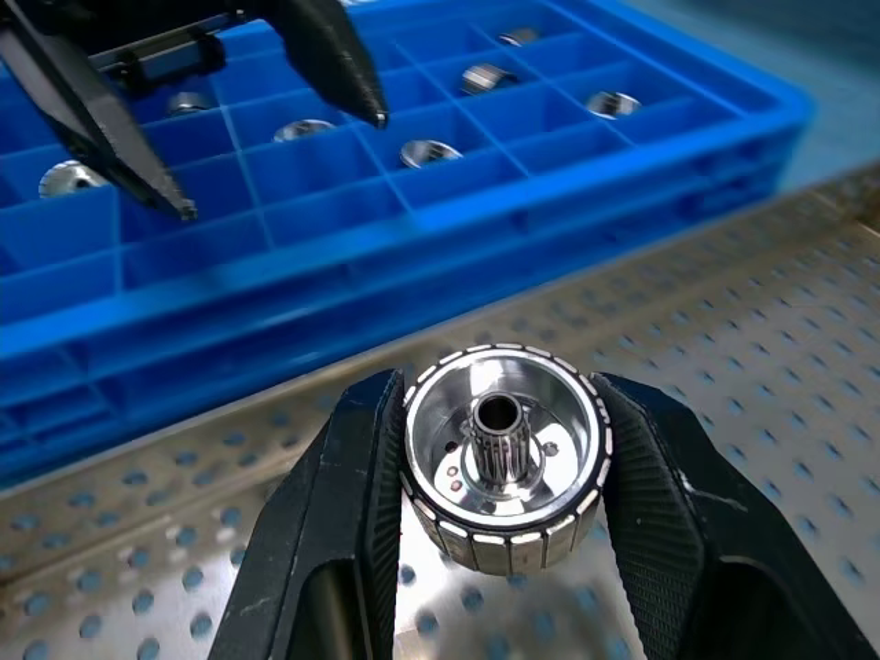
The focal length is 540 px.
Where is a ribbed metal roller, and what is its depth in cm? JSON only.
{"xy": [509, 432], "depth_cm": 7.8}
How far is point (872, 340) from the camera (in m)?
0.213
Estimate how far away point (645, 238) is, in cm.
23.3
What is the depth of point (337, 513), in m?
0.063
